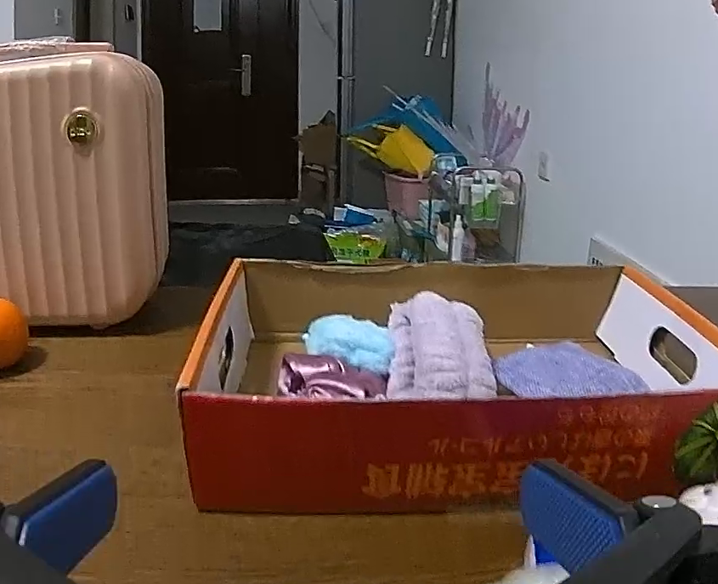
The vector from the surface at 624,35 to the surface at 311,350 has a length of 4.4 ft.
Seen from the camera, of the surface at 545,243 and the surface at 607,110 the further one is the surface at 545,243.
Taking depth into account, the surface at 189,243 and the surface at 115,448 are 3.4 ft apart.
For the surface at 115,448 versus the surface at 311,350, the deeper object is the surface at 311,350.
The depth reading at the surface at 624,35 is 4.5 ft.
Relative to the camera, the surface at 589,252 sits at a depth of 5.4 ft.
